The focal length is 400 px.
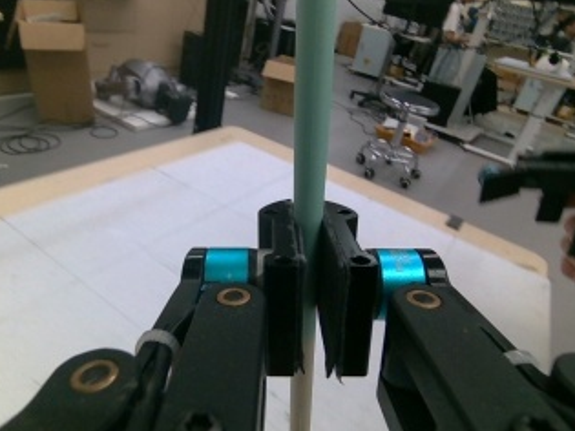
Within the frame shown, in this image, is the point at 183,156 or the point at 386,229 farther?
the point at 183,156

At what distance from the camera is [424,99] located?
227.3 centimetres

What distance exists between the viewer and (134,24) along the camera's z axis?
107.72 inches

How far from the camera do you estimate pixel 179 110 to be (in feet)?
7.861

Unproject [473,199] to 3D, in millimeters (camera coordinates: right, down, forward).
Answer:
(1092, -91, 2394)

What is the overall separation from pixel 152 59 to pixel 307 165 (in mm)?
3323

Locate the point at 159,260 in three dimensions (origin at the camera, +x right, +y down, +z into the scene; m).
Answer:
(-0.126, 0.044, 0.382)

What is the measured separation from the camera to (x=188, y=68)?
3.169m

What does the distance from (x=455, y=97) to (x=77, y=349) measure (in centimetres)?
350.3

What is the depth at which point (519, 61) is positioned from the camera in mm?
3183

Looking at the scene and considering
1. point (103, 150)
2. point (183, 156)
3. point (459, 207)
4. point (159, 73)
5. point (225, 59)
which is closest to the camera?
point (183, 156)

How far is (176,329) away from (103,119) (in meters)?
2.541

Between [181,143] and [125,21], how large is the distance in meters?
2.547

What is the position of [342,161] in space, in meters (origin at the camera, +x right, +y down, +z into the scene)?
(0.333, -0.332, 2.470)

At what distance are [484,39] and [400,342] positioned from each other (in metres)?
3.975

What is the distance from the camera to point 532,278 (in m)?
0.511

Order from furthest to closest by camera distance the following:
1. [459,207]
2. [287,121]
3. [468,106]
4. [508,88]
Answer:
[508,88], [468,106], [287,121], [459,207]

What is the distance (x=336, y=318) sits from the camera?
84mm

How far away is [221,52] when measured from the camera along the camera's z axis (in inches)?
53.56

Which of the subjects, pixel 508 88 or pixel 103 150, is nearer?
pixel 103 150

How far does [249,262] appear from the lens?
0.274ft

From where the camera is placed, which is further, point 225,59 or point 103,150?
point 103,150

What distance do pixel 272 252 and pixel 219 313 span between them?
21mm
